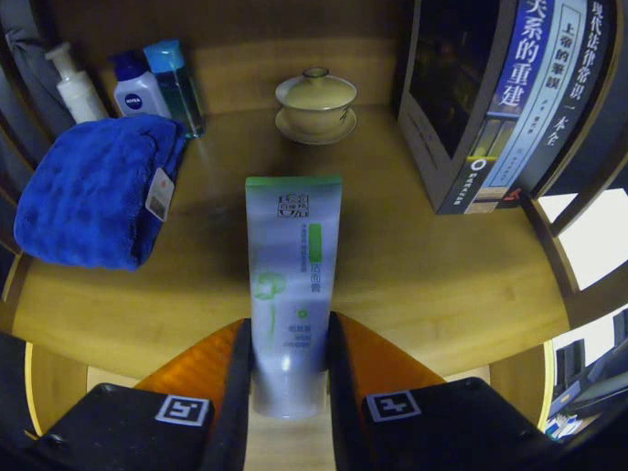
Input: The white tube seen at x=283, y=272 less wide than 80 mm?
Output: Yes
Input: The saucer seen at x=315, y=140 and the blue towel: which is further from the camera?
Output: I think the saucer.
